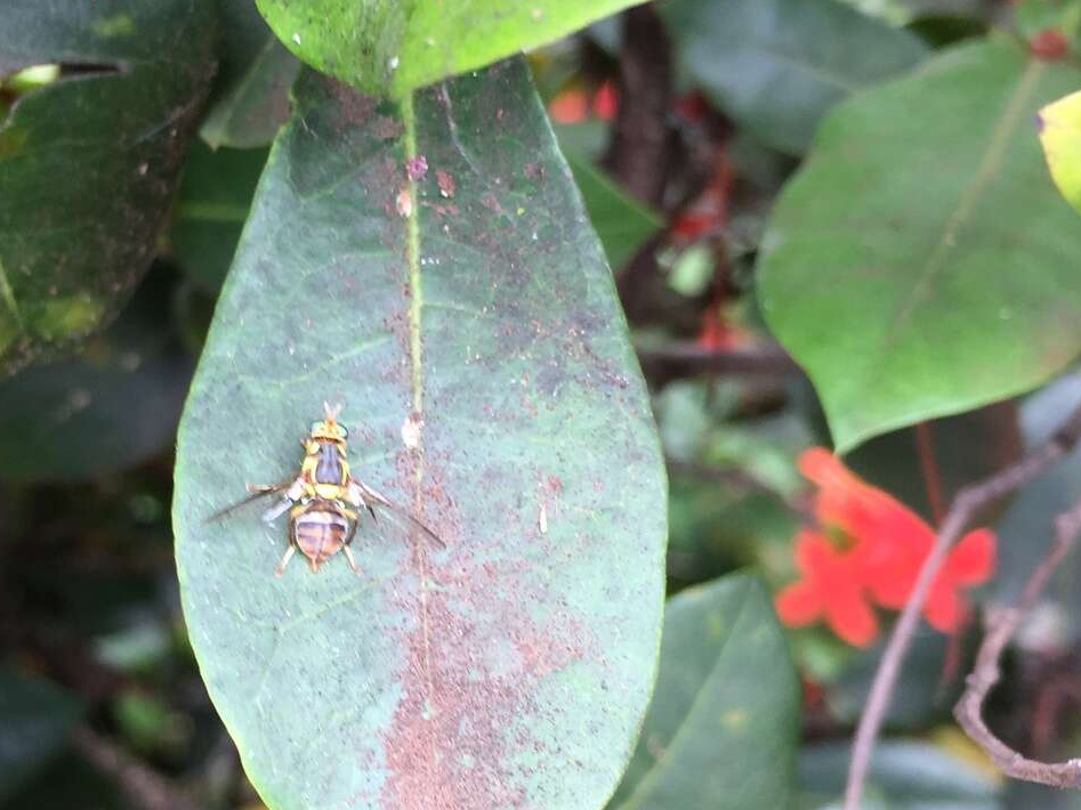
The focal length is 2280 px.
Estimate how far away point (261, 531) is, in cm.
15.9
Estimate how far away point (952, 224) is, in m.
0.210
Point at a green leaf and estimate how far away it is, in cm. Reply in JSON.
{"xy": [503, 501], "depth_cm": 15.8}
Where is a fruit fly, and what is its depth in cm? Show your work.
Pixel: (323, 501)
Endpoints: (253, 482), (443, 537)
Apparent size = √((443 - 253)² + (537 - 482)²) = 198 px
Physical size ≈ 1.4 cm
Depth = focal length · physical size / apparent size = 2280 · 1.4 / 198 = 16.1 cm
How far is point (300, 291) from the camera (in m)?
0.163
